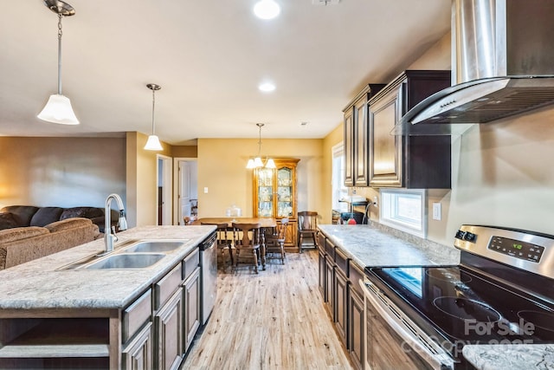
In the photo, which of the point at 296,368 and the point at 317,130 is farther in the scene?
the point at 317,130

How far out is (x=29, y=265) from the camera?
149cm

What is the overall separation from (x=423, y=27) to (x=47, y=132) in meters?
6.75

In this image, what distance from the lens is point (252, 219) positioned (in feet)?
15.4

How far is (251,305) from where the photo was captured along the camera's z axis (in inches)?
117

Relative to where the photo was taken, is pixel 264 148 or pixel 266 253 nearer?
pixel 266 253

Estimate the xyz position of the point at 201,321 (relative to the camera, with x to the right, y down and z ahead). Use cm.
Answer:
(-69, 124, 236)

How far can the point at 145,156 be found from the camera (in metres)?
5.56

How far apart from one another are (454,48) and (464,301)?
120 cm

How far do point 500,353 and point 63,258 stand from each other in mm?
2185

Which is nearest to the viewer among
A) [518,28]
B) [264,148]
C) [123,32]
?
[518,28]

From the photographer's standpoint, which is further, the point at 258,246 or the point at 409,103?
the point at 258,246

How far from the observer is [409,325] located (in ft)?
3.38

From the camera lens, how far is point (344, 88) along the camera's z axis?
2850 mm

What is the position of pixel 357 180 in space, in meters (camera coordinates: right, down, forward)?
(0.81, -0.04, 2.63)

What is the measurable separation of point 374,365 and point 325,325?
1.23 metres

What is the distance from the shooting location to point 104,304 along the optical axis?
42.6 inches

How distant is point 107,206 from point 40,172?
19.0ft

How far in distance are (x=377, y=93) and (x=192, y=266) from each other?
208 centimetres

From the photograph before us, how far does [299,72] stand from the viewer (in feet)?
7.99

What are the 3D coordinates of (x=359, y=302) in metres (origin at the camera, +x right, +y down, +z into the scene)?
(0.54, 0.77, 1.68)

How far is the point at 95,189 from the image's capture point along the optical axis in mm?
5895

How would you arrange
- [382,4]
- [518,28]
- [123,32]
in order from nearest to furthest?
[518,28] → [382,4] → [123,32]
